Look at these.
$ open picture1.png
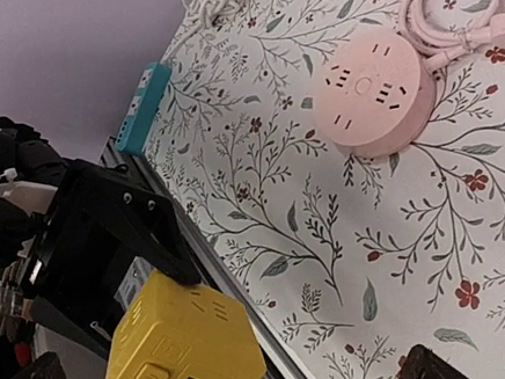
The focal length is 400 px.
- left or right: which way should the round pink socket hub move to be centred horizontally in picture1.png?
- left
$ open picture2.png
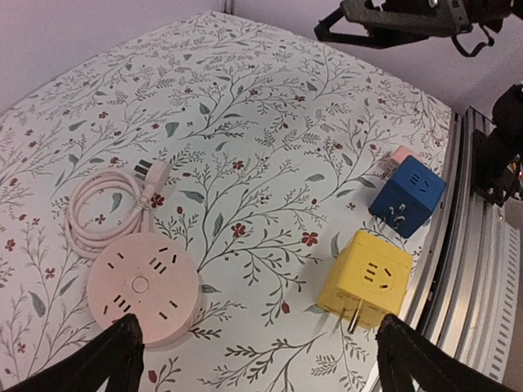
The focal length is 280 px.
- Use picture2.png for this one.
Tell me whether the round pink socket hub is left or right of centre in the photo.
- left
